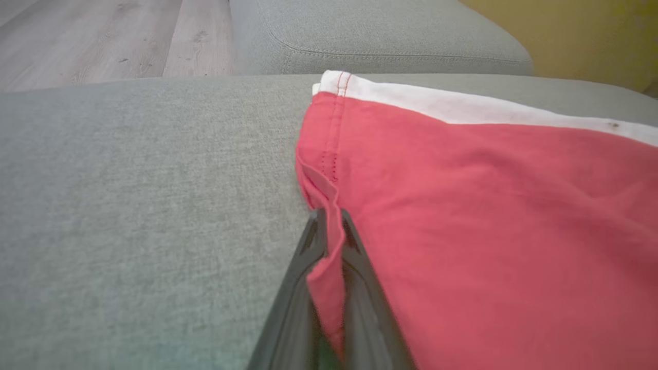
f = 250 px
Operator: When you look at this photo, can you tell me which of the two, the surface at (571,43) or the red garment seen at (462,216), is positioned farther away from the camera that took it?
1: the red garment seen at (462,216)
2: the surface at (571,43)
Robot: 2: the surface at (571,43)
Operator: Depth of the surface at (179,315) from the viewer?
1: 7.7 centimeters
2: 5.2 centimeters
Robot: 1: 7.7 centimeters
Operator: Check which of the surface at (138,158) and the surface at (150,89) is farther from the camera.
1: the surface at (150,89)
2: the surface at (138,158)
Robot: 1: the surface at (150,89)
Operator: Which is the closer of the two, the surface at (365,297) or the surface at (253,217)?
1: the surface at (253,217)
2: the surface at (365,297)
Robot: 2: the surface at (365,297)
